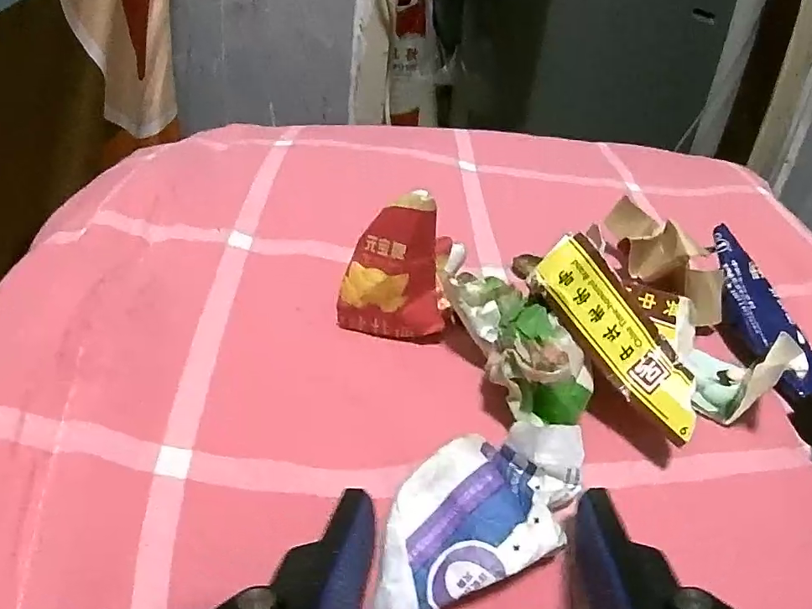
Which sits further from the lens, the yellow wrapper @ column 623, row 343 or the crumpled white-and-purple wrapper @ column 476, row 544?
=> yellow wrapper
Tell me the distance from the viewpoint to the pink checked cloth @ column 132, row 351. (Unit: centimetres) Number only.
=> 13.8
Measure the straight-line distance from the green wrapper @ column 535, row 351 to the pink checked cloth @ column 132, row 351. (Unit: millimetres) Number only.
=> 125
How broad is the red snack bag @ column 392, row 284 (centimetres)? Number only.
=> 3.2
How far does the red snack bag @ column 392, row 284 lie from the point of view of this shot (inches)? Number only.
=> 6.4
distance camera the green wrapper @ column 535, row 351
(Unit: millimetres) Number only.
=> 144
